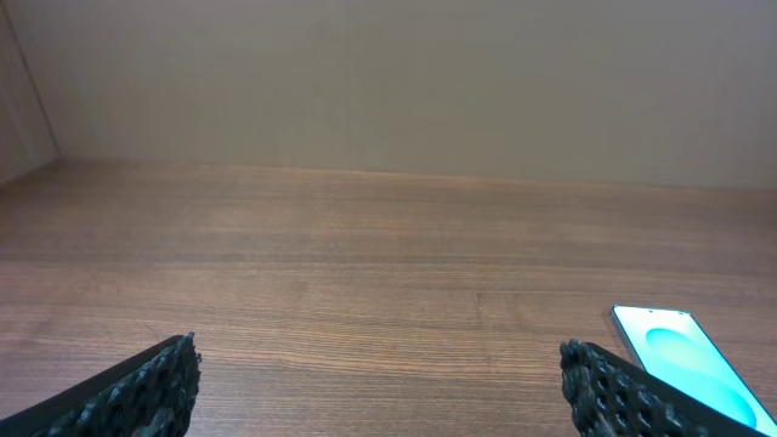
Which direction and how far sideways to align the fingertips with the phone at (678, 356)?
right 23.5 cm

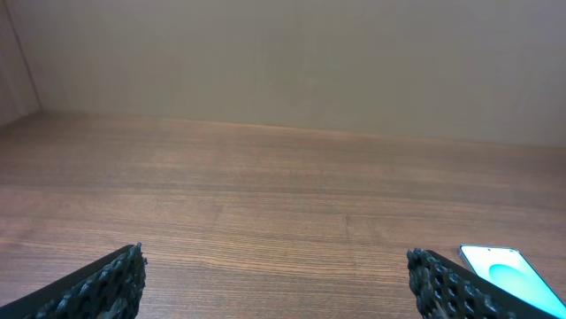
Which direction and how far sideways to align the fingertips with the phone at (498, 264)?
right 24.4 cm

